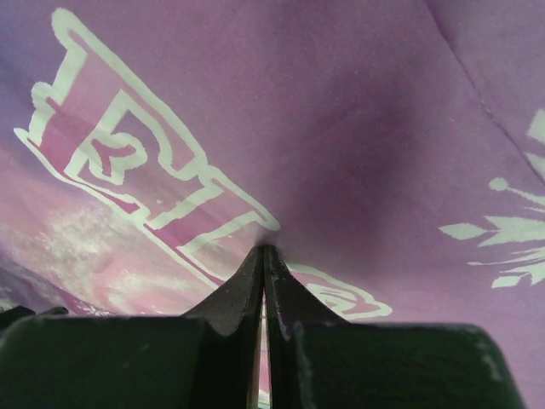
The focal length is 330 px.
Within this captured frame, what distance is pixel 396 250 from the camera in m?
0.117

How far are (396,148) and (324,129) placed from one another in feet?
0.067

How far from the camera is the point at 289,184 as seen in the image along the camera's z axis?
0.111 meters

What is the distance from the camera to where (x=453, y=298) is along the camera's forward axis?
12.6cm

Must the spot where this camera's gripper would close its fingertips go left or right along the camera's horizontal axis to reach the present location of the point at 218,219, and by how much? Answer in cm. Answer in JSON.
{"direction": "left", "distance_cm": 1.9}

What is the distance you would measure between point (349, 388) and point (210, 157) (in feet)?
0.313

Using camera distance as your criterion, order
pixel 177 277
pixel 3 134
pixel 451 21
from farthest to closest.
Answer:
pixel 177 277, pixel 3 134, pixel 451 21

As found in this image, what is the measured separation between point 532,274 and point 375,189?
5.9cm

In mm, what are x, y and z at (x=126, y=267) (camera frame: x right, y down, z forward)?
(-89, 37, 202)

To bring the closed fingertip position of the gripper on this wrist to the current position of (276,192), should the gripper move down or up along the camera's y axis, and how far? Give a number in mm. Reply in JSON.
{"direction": "up", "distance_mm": 25}

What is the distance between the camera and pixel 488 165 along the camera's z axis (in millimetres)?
86

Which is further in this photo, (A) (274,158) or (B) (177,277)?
(B) (177,277)

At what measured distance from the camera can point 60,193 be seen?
0.542 feet

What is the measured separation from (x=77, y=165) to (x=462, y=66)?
145 mm

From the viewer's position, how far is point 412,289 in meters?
0.129

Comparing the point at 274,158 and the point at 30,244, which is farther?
the point at 30,244

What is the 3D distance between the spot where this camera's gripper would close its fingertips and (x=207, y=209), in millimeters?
33

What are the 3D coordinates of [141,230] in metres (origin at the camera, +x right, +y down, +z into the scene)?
(-0.065, 0.011, 0.164)

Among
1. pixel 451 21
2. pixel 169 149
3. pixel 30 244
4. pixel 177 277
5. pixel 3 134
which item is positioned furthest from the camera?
pixel 30 244

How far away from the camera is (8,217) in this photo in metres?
0.207

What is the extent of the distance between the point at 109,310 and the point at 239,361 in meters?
0.266

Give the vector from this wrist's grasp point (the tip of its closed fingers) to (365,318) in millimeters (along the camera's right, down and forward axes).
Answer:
(47, 31, 6)

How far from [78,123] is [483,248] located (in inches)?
5.81

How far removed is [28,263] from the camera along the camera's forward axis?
0.256 metres

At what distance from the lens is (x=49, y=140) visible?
0.448ft

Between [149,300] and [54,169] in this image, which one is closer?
[54,169]

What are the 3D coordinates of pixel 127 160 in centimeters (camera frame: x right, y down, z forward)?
(-5.7, -1.8, 13.1)
